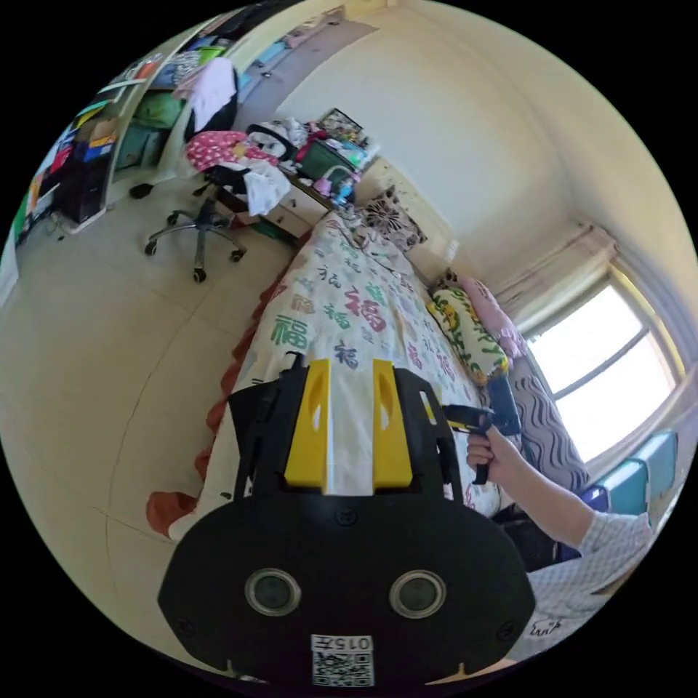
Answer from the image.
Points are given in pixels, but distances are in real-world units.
range the spot at pixel [489, 225] to the spot at pixel [515, 388]: 1.73 m
camera range to the spot at pixel [356, 244]: 1.20 m
the spot at pixel [480, 400] camera depth: 1.50 m
